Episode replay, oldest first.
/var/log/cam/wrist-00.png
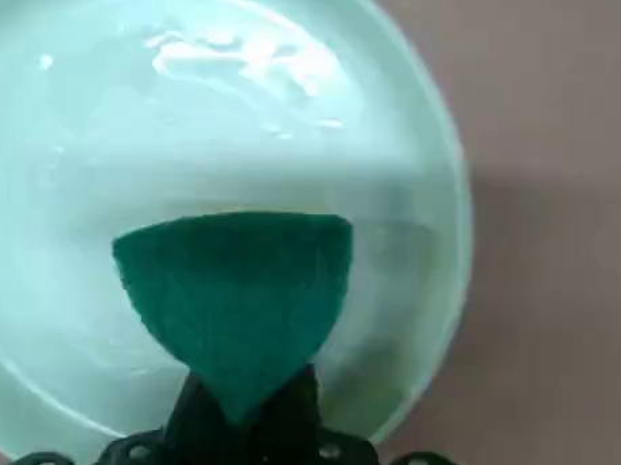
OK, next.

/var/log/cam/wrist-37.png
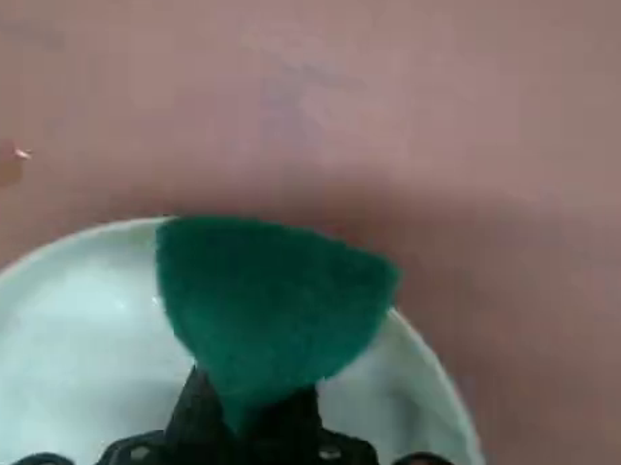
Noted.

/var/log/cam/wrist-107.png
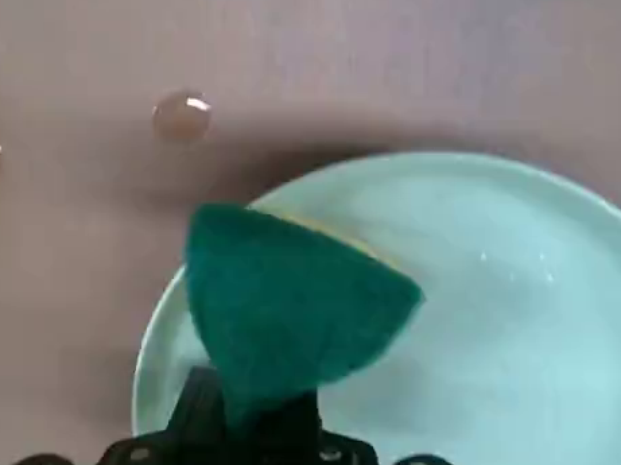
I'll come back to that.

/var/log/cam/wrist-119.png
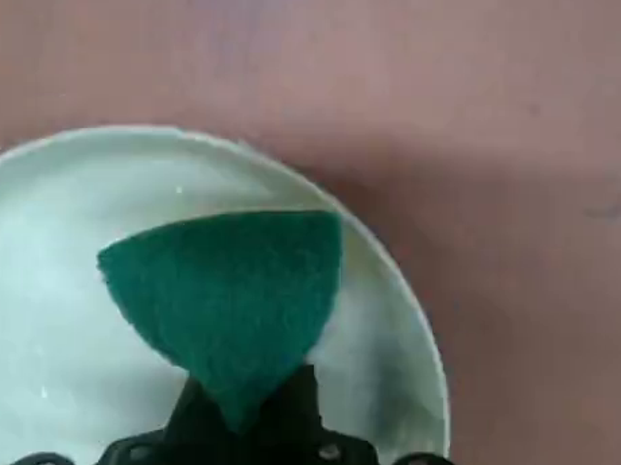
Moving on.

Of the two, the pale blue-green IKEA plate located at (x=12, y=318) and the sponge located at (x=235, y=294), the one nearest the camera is the sponge.
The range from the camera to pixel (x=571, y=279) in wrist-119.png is 162 mm.
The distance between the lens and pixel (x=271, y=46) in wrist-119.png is 153 mm.
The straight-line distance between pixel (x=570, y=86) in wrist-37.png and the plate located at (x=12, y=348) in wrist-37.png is 195 mm.
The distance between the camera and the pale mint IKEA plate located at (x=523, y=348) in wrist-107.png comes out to 173 mm.
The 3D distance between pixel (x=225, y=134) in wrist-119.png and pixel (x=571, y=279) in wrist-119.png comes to 114 mm.
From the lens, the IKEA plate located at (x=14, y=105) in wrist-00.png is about 161 mm away.
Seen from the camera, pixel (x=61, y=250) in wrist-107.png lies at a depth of 177 mm.
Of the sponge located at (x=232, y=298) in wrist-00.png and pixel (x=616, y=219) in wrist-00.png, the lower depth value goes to the sponge located at (x=232, y=298) in wrist-00.png.
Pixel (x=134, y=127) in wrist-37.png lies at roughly 164 mm from the camera.
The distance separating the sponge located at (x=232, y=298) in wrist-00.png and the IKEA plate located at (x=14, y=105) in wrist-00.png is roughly 99 mm.
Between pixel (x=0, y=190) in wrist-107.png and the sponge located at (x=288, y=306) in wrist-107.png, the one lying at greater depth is pixel (x=0, y=190) in wrist-107.png.
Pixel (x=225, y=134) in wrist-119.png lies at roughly 159 mm from the camera.
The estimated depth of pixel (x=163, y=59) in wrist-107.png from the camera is 160 mm.
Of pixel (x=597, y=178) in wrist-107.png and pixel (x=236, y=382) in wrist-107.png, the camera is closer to pixel (x=236, y=382) in wrist-107.png.
